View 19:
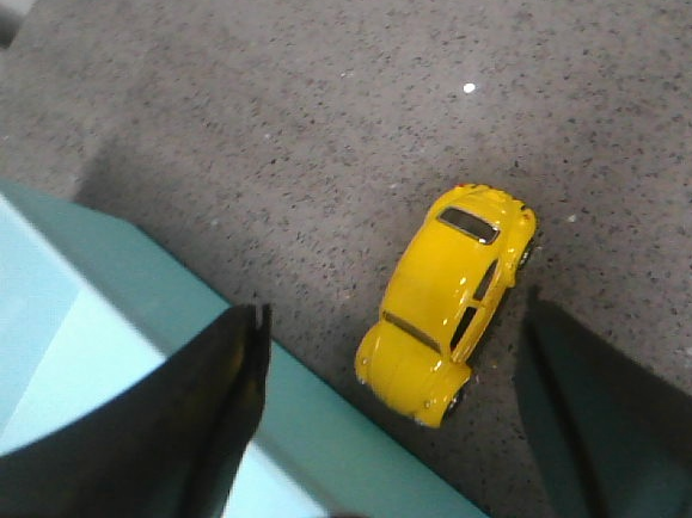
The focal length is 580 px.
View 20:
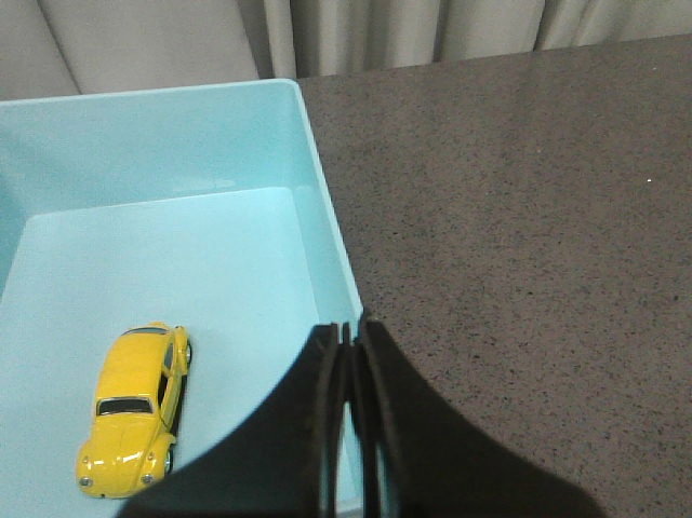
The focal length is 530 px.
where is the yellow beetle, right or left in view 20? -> left
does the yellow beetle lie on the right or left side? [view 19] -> right
